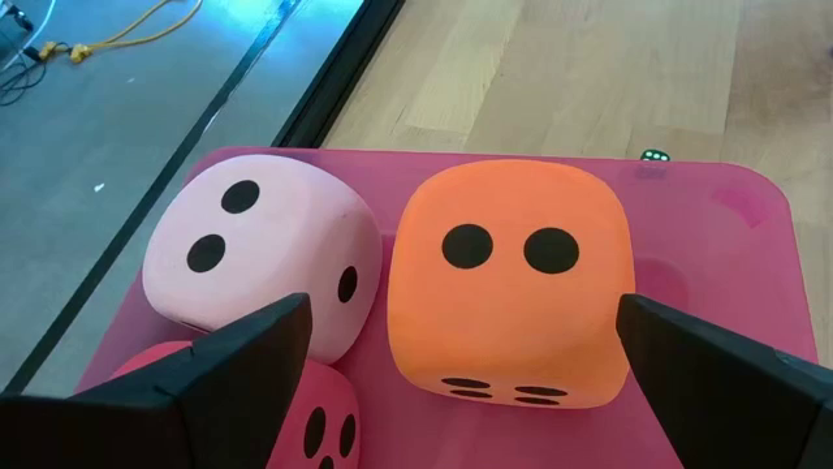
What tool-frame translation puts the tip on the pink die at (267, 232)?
left: 7.0 centimetres, up: 0.1 centimetres and forward: 6.0 centimetres
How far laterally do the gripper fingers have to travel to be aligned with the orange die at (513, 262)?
right: 2.0 centimetres
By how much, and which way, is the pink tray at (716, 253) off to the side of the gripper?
right: 12.7 centimetres
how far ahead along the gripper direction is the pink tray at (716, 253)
approx. 8.4 centimetres
